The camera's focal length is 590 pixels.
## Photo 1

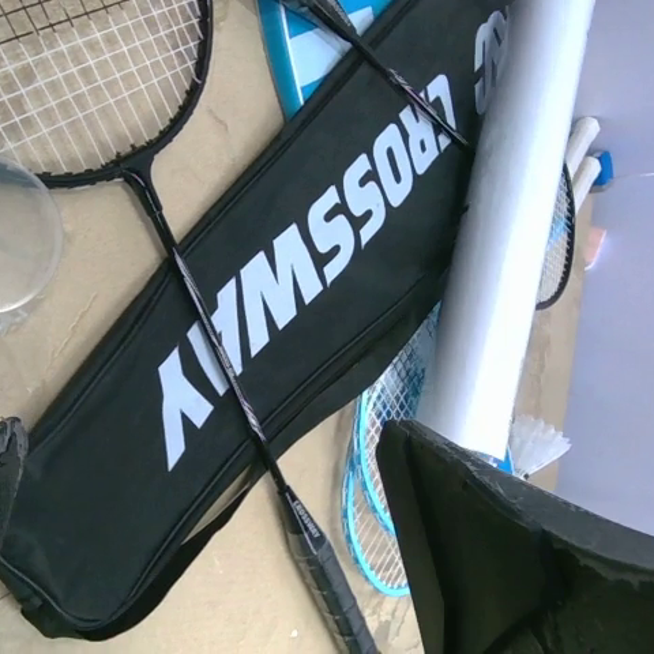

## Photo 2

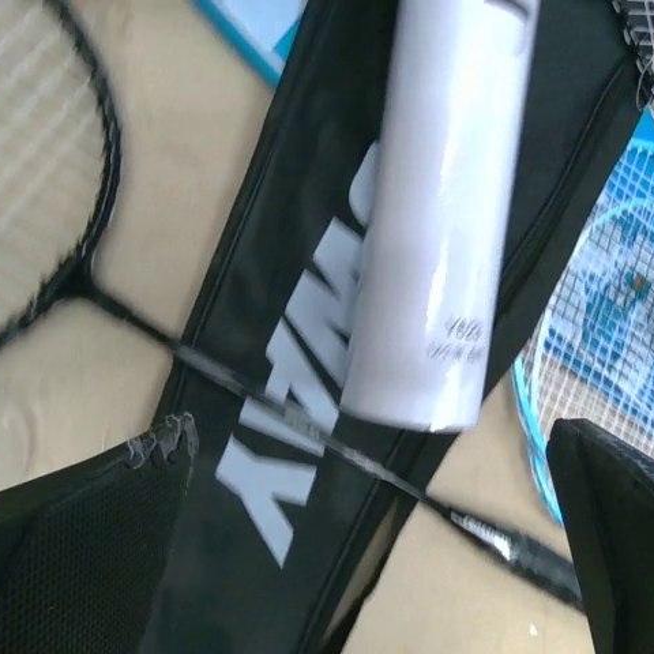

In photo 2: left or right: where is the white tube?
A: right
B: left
A: right
